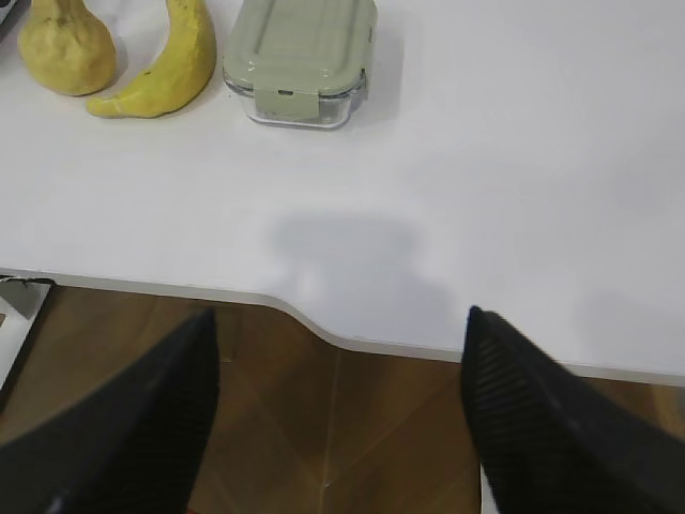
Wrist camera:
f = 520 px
Measured from the camera, point [536, 223] is 37.1 cm away.
The difference in camera distance, point [14, 351] minus point [95, 217], is 76.7 cm.
The scene depth at point [587, 285] is 34.5 cm.
Seen from the camera, point [165, 321] lies further off than point [459, 477] by about 16.8 cm.
